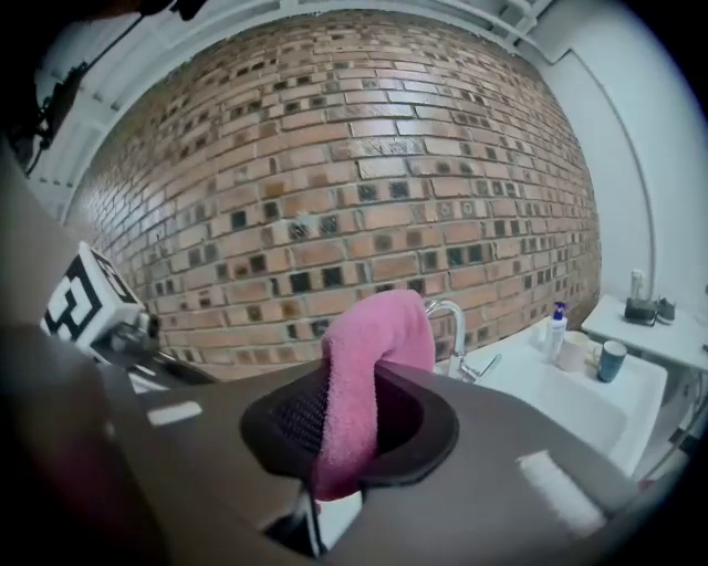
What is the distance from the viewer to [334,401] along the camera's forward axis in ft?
0.24

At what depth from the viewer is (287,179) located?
34.2 centimetres

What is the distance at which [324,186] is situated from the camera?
350 millimetres

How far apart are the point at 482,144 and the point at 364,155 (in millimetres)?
383

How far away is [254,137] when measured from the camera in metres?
0.32

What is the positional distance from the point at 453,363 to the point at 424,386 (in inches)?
15.61

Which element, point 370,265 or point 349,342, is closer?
point 349,342

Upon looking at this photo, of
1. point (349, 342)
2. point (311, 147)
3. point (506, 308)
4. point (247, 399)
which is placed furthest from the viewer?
point (506, 308)

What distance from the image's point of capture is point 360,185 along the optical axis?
354 millimetres

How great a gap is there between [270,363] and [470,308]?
57.9 centimetres

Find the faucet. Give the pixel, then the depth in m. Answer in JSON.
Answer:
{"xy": [459, 331], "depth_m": 0.338}

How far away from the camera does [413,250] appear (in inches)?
15.02

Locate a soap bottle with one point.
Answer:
(556,324)

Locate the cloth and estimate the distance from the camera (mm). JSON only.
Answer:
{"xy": [372, 355], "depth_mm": 92}

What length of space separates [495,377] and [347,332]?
51.1 centimetres

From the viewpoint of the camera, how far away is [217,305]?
0.38m

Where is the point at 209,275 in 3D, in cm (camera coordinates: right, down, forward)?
(-39.2, -1.1, 36.5)

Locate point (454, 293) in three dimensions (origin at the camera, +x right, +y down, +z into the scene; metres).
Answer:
(0.260, 0.036, 0.403)

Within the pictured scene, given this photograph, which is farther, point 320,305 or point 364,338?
point 320,305

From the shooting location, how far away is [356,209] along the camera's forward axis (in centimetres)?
36.2

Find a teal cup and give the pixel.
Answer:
(611,359)
